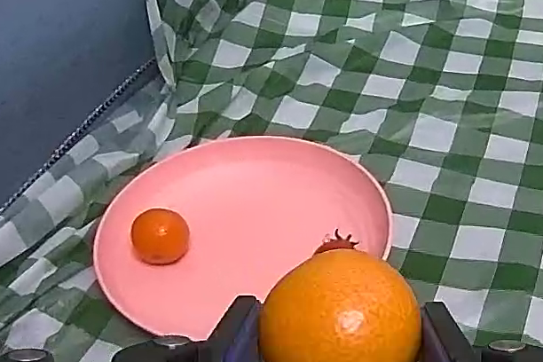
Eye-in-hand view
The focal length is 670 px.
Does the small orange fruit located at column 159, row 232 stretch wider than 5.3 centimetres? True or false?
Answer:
False
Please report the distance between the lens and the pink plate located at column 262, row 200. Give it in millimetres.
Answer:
About 476 millimetres
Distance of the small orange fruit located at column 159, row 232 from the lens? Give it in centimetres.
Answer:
About 41.7 centimetres
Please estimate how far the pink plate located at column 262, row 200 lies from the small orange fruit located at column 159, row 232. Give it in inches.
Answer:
About 3.4 inches
